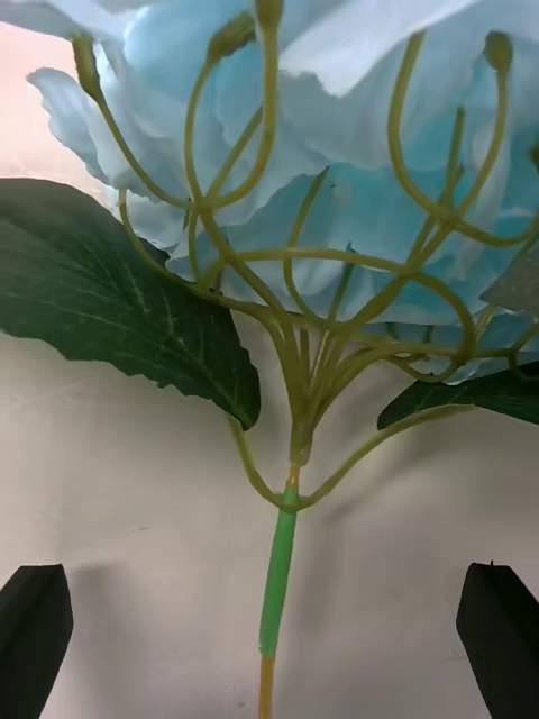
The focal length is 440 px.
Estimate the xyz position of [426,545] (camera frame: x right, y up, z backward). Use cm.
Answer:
(4.3, -5.1, -11.9)

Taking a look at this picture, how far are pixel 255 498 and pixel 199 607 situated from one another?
3.1 centimetres

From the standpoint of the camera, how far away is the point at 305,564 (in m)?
0.116

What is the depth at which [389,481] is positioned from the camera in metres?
0.121

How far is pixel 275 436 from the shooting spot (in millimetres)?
121

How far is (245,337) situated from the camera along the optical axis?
0.123 metres

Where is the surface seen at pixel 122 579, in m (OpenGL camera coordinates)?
(-0.037, -0.056, -0.112)

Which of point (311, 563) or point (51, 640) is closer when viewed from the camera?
point (51, 640)

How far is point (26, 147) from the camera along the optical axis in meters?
0.128

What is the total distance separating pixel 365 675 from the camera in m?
0.113

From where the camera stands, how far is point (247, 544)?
116 mm

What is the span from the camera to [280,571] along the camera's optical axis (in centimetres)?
11.1

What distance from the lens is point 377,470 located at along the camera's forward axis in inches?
4.78

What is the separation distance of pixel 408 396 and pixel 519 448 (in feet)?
0.130

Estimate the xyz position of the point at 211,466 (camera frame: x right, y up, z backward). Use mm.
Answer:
(-15, -29, -118)

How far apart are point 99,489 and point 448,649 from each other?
102mm

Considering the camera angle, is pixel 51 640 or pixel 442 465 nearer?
pixel 51 640

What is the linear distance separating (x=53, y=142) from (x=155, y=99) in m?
0.076

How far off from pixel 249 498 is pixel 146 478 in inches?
1.10

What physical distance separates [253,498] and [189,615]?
3.3 cm
